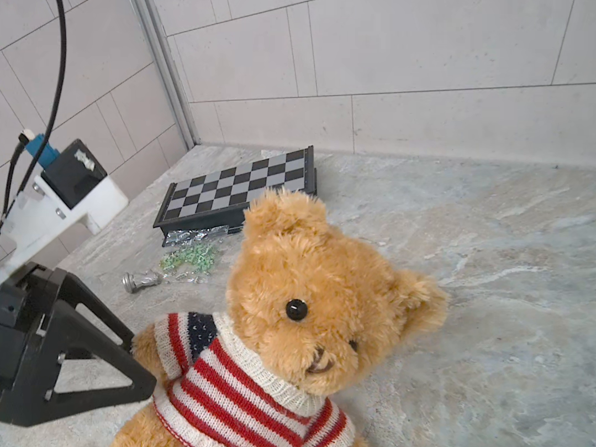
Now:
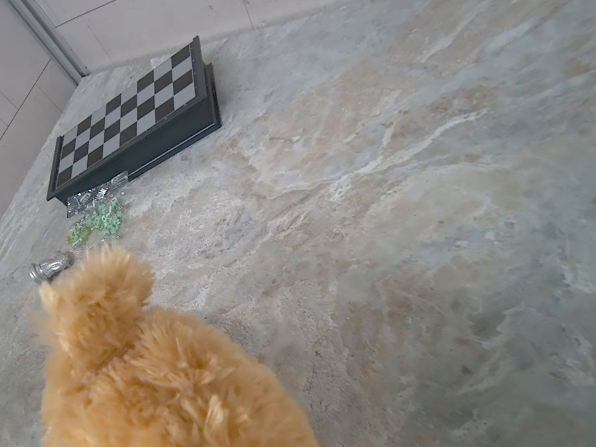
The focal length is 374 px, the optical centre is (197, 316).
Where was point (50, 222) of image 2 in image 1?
[144, 245]
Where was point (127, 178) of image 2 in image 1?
[227, 231]
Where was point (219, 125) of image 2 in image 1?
hidden
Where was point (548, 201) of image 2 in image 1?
[590, 347]
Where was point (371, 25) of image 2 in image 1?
[458, 180]
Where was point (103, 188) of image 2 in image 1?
[202, 233]
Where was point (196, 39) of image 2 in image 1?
[311, 147]
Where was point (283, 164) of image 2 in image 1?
hidden
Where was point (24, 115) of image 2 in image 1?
[140, 158]
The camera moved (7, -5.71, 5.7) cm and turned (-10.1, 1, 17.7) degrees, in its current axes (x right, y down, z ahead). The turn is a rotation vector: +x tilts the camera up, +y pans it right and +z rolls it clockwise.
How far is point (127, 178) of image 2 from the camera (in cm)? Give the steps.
Same point in image 1: (227, 231)
Lens distortion: small, but non-square pixels can throw off triangulation
Estimated depth ≈ 47.2 cm
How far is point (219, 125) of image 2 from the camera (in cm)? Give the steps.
Same point in image 1: hidden, so can't triangulate
Estimated depth ≈ 43.7 cm
